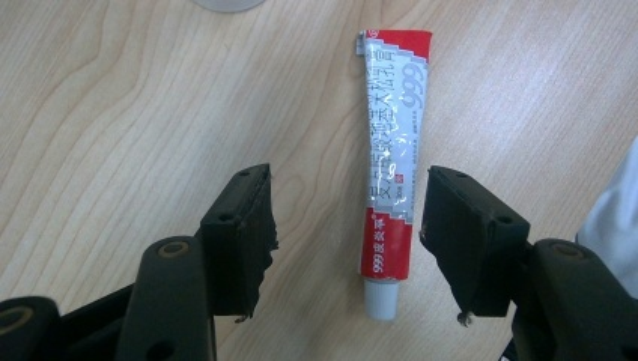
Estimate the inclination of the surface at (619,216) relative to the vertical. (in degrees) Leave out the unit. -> 78
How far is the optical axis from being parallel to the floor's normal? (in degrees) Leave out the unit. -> 4
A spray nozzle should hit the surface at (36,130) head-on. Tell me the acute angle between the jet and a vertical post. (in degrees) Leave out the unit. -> 0
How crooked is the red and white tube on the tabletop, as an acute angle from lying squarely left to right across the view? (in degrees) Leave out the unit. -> 90
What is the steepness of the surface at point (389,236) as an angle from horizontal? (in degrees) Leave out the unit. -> 11
